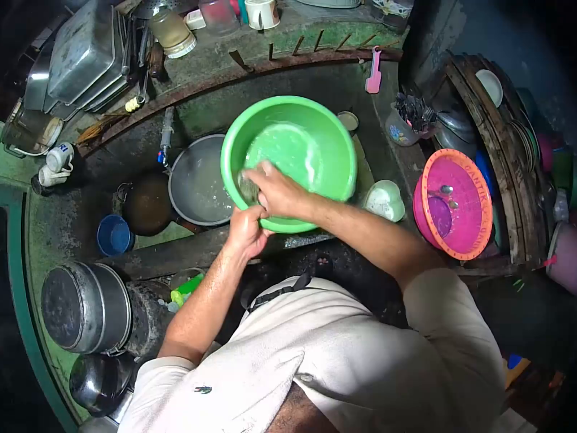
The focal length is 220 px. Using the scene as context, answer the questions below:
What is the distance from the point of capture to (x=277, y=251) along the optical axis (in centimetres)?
147.2

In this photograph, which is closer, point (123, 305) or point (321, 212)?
point (321, 212)

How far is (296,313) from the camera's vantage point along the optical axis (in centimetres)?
32.1

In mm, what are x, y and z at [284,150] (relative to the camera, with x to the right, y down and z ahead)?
(-6, -156, 509)

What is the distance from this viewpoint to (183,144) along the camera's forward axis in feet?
2.76

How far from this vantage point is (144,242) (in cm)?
97.4

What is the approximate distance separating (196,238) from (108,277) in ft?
1.24

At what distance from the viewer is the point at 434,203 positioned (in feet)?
2.20

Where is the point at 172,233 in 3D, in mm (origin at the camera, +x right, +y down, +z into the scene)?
(-579, 81, 998)

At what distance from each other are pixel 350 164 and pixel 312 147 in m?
0.11

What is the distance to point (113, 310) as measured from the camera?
516 millimetres

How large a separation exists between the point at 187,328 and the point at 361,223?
0.35 metres

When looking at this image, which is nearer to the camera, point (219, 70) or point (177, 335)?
point (177, 335)

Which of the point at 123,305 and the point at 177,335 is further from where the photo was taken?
the point at 123,305

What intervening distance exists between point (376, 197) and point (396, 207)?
7.7 centimetres

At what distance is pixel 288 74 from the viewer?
64.6 cm

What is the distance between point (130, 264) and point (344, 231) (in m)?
0.86

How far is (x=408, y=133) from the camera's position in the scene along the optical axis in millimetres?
618

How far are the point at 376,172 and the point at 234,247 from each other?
775 millimetres

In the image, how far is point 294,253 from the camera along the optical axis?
1.50 meters

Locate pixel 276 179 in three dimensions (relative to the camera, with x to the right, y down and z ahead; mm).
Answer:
(-22, -71, 415)
